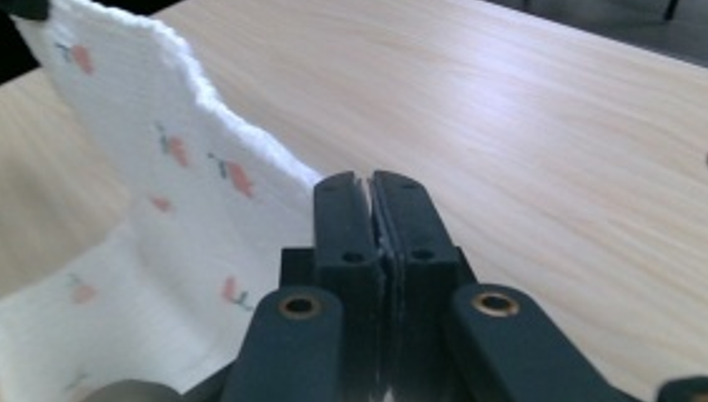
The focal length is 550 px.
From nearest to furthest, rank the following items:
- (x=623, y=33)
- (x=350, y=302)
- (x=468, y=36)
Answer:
1. (x=350, y=302)
2. (x=468, y=36)
3. (x=623, y=33)

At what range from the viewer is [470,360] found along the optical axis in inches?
2.56

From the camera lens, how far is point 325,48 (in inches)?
19.53

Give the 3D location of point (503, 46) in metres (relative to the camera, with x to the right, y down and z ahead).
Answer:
(0.124, -0.129, 0.461)

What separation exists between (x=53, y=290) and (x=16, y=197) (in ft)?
0.386

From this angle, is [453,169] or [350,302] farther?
[453,169]

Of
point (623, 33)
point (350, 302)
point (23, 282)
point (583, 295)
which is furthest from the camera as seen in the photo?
point (623, 33)

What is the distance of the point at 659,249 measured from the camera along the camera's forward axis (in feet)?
0.991

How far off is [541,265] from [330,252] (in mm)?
249

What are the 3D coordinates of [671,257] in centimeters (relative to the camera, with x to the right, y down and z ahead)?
(16.6, 2.9, 29.8)

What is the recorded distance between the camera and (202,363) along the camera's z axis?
27.6 cm

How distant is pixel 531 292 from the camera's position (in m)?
0.292

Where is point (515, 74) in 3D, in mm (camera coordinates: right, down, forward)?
(125, -99, 432)

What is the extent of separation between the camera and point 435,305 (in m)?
0.078

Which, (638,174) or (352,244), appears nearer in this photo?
(352,244)

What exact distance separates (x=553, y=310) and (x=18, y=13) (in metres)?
0.300

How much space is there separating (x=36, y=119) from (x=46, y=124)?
1.8 cm

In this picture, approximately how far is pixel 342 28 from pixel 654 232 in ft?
1.069

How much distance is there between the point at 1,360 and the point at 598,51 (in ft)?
1.528

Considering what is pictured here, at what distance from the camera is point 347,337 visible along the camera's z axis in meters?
0.078

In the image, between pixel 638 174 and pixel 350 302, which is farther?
pixel 638 174

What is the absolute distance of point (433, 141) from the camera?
0.386 m

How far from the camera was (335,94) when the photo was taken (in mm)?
442
